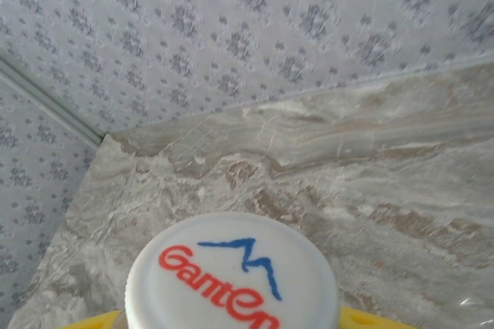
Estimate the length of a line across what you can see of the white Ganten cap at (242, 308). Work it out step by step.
Physical size: about 4.2 cm
Edges: (126, 308), (338, 308)
Size in pixels = 338 - 126 = 212 px
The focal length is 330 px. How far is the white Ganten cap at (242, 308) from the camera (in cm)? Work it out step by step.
Distance = focal length * physical size / size in pixels = 330 * 4.2 / 212 = 6.5 cm
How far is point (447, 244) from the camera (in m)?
0.311
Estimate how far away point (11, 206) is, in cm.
69.4
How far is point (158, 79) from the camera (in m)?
0.606
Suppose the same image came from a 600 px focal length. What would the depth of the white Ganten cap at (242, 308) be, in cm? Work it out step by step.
Distance = focal length * physical size / size in pixels = 600 * 4.2 / 212 = 11.9 cm
